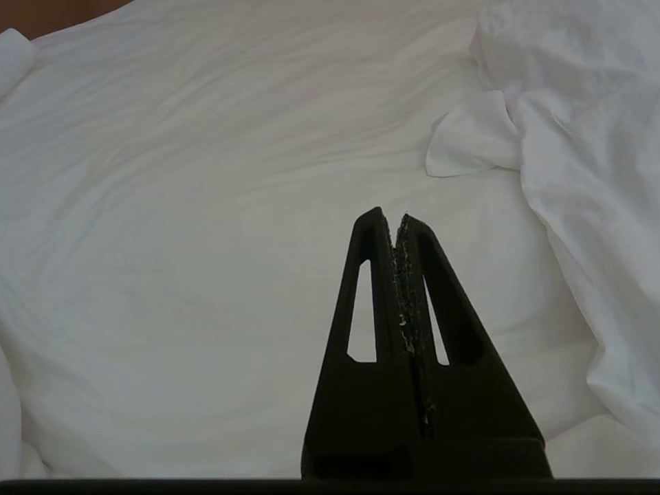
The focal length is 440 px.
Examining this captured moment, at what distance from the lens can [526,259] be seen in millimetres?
326

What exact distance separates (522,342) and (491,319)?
0.027 meters

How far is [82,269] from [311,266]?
0.183 meters

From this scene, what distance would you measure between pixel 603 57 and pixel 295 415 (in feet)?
1.311

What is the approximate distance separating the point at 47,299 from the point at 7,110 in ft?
1.083

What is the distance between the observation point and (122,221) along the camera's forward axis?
38.6 cm

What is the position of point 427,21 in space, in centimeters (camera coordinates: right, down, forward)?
(17.9, -41.2, 80.3)

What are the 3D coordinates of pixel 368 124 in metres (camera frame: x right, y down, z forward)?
(0.042, -0.132, 0.476)

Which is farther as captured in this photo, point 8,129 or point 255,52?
point 255,52

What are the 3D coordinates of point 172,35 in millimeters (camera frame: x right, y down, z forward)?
(-278, -376, 811)

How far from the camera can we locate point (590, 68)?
1.211 ft

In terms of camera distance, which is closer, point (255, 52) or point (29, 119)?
point (29, 119)

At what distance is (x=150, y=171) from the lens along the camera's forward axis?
1.403 feet

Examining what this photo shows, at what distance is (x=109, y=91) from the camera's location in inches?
23.63

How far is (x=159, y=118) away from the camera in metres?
0.522

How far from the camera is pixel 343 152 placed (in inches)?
16.70

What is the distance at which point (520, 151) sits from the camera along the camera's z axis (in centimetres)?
35.4

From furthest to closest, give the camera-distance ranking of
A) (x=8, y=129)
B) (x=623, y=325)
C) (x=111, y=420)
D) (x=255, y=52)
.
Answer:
1. (x=255, y=52)
2. (x=8, y=129)
3. (x=111, y=420)
4. (x=623, y=325)

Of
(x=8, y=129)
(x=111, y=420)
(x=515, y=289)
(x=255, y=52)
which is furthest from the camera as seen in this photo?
(x=255, y=52)

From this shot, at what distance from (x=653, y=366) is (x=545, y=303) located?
7.7 centimetres

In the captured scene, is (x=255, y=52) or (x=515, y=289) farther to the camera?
(x=255, y=52)

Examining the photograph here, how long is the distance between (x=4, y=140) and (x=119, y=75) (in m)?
0.210

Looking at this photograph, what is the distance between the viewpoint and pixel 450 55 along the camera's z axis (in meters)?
0.646
